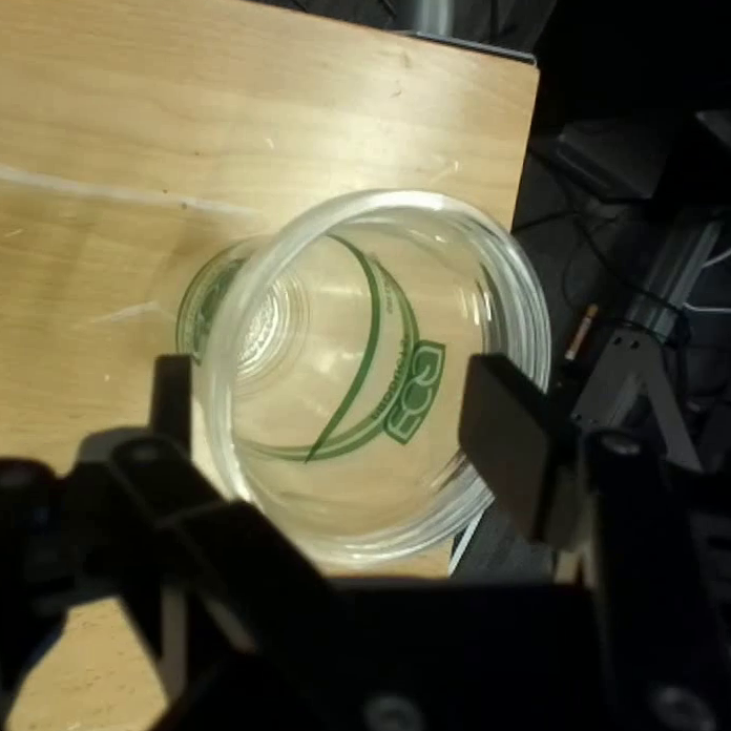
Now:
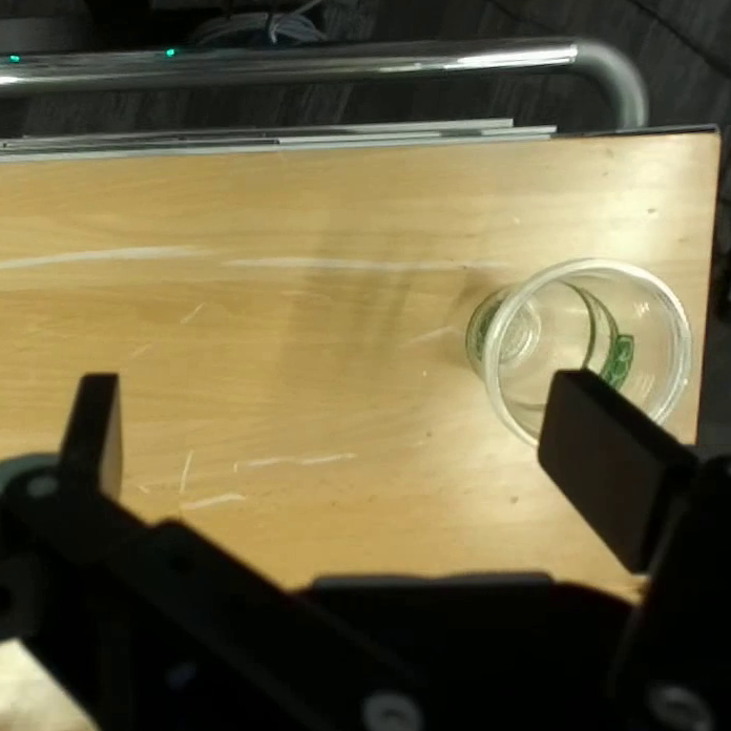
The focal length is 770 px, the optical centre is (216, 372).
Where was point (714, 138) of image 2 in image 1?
[532, 72]
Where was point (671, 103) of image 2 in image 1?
hidden
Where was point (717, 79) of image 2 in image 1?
hidden
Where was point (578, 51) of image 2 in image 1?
out of view
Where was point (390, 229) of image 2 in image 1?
[65, 118]
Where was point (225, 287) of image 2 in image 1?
out of view
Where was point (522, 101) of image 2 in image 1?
hidden
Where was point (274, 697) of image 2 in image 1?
on the gripper
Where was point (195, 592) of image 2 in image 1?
on the gripper
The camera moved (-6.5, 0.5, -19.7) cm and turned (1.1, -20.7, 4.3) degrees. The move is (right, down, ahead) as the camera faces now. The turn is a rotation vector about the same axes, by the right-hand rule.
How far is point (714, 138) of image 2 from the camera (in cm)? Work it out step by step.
In image 1: (532, 72)
Lens distortion: small
Corrected for the turn = (532, 72) rotated by (-1.1, 20.7, -4.3) degrees = (896, -25)
Shift in x = 896 - 714 = 182 px
Pixels from centre = 896 - 216 = 680 px
Depth = (focal length × move right - pixels from centre × move ahead) / shift = (770 × (-6.5) - 680 × (-19.7)) / 182 = (-5005 - (-13396)) / 182 = 8391 / 182 = 46.1 cm
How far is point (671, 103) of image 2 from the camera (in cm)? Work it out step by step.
In image 1: hidden, so can't triangulate
Depth ≈ 134.3 cm
